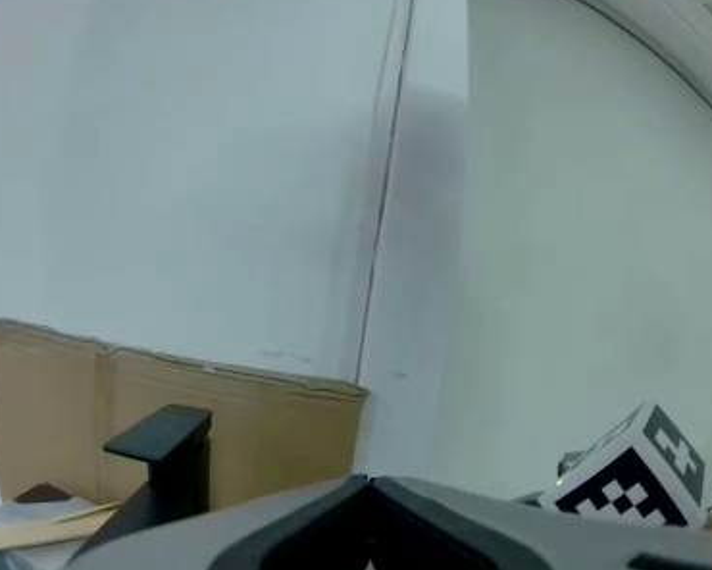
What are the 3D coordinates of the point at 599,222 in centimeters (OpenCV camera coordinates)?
(63.6, -19.1, 63.5)

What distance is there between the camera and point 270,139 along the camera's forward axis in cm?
38.4

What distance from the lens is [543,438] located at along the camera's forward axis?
52.4 cm

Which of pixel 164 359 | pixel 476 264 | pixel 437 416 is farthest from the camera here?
pixel 476 264

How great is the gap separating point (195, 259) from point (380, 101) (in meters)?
0.338

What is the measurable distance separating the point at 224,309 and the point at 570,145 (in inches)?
36.07

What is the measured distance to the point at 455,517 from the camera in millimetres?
62

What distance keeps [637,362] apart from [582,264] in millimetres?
340

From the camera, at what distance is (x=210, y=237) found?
354 millimetres

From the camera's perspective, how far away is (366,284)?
349 mm

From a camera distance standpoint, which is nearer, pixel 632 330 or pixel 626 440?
pixel 626 440

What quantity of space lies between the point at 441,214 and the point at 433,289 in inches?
3.74

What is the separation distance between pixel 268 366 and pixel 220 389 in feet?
0.206

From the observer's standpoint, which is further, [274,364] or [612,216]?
[612,216]

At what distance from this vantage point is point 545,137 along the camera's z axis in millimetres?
662

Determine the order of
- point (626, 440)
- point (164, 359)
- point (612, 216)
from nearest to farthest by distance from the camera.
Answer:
point (626, 440), point (164, 359), point (612, 216)

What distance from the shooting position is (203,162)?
372mm

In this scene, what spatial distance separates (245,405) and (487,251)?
53.9 centimetres

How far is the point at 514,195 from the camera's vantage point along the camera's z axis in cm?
61.8

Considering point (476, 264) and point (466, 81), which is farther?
point (476, 264)

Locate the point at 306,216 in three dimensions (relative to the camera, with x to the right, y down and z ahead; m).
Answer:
(-0.062, -0.087, 0.367)

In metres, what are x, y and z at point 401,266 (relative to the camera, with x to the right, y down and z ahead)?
(0.052, -0.022, 0.335)

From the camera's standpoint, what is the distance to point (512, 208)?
2.005 feet
